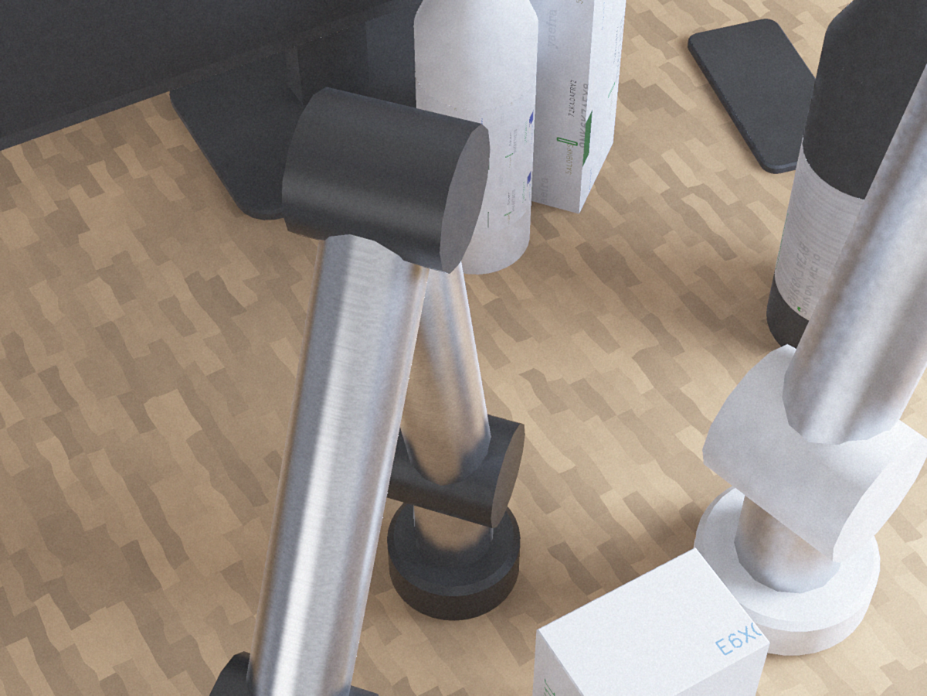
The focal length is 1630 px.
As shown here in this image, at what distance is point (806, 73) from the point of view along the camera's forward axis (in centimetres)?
123.4

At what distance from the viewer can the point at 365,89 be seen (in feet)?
4.010

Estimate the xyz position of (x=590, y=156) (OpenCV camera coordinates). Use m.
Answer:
(0.088, -0.133, 1.133)

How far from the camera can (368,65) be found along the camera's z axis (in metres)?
1.240

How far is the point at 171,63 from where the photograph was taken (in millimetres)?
1108

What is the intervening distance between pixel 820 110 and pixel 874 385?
20.2 cm

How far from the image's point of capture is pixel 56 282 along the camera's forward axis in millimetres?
1113

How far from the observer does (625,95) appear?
123.2 centimetres

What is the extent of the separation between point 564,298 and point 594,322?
2.9 centimetres

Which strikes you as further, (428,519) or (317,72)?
(317,72)

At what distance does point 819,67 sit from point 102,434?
19.33 inches

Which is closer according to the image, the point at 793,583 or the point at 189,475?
the point at 793,583

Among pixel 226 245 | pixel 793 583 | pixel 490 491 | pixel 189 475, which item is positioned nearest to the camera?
pixel 490 491

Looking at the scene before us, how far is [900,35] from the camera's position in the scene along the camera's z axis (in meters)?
0.872

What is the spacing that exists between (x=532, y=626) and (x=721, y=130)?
44.2 centimetres

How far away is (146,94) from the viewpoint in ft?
3.664

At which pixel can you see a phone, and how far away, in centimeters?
(758, 87), 122.5 centimeters

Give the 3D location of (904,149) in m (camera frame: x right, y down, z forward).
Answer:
(0.202, -0.091, 0.749)
